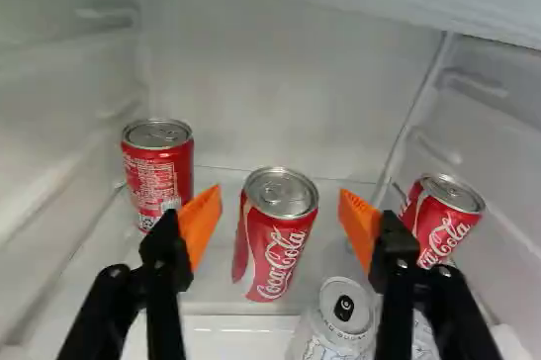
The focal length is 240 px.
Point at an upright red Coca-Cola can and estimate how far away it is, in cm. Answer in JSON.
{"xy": [275, 240], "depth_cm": 15.8}
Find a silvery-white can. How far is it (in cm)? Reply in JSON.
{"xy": [342, 324], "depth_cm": 21.1}
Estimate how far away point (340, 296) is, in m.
0.229
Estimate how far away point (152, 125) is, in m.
0.213
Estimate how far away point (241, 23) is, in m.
0.282
